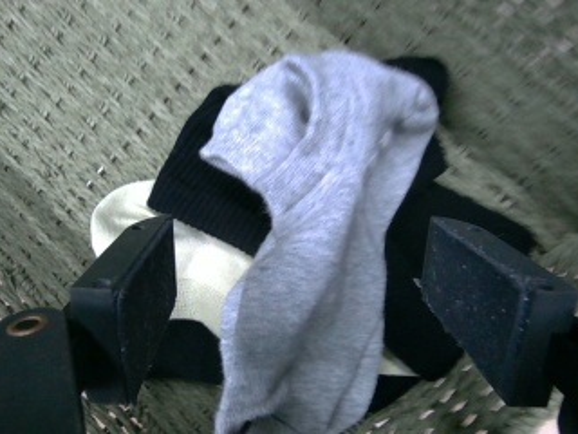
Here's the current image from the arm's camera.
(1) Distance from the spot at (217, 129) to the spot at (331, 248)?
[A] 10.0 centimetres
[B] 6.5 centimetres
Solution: B
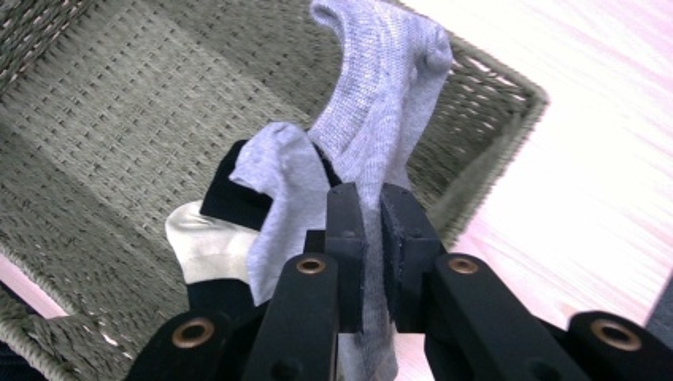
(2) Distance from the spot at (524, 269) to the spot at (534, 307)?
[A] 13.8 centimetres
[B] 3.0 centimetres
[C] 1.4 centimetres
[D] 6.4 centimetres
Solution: B
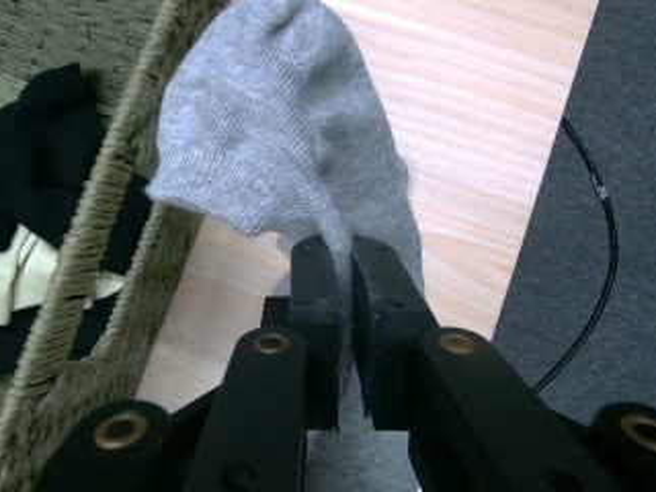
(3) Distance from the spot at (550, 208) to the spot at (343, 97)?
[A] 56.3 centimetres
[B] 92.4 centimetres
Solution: B
